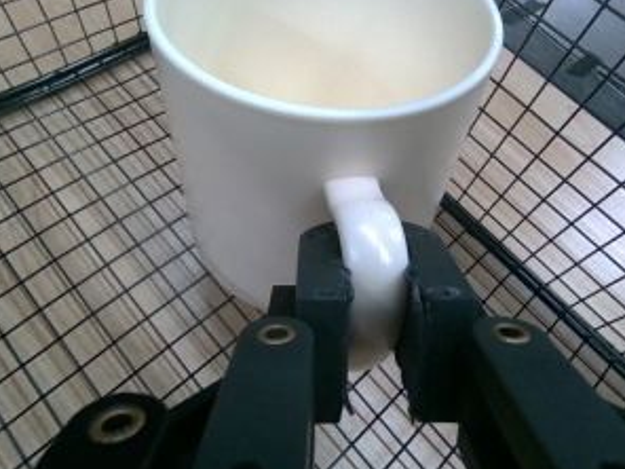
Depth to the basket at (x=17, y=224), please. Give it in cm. 18.1 cm
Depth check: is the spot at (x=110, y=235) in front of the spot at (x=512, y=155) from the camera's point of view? yes
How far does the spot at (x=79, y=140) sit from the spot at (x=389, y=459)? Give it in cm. 18.0 cm
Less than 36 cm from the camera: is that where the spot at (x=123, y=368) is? yes
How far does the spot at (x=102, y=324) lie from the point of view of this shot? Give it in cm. 16.7 cm
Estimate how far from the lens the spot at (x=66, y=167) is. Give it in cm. 19.6 cm
